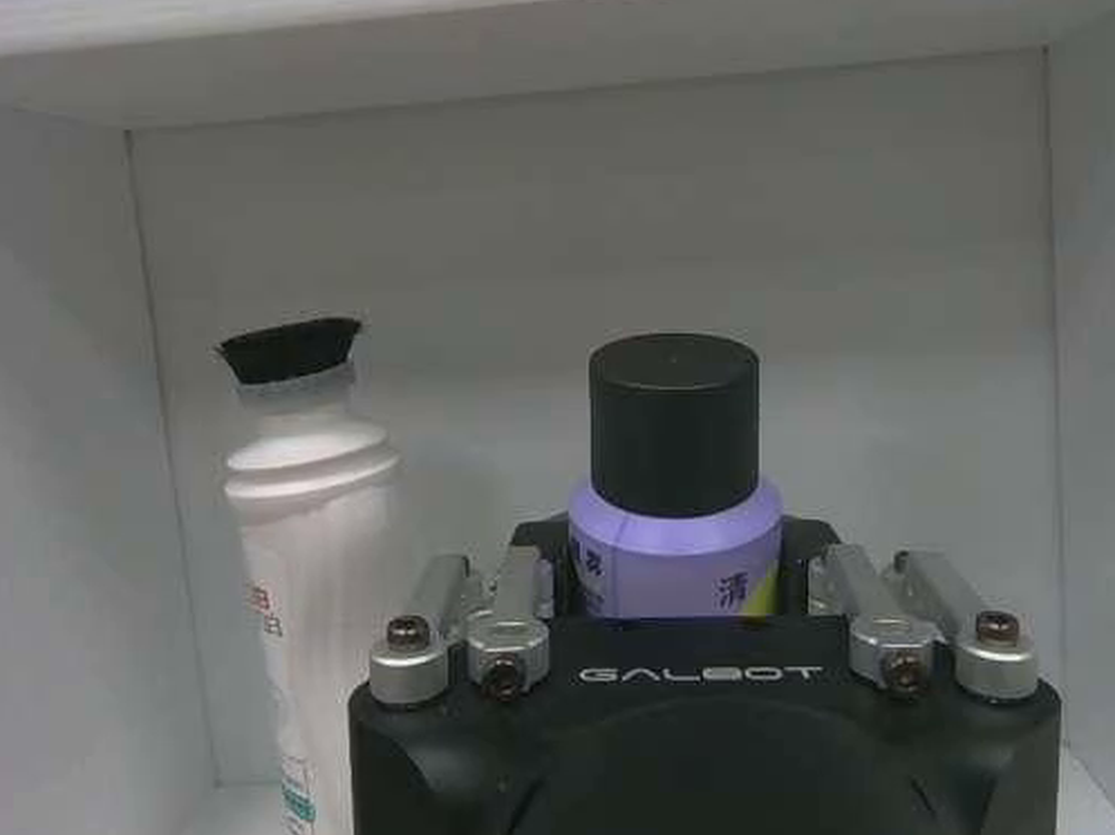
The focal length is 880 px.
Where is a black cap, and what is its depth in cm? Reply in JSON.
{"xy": [292, 350], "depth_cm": 19.6}
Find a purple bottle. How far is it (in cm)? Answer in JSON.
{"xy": [675, 518], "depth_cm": 17.5}
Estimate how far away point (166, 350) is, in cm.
26.8
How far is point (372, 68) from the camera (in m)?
0.209
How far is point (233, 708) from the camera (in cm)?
27.5
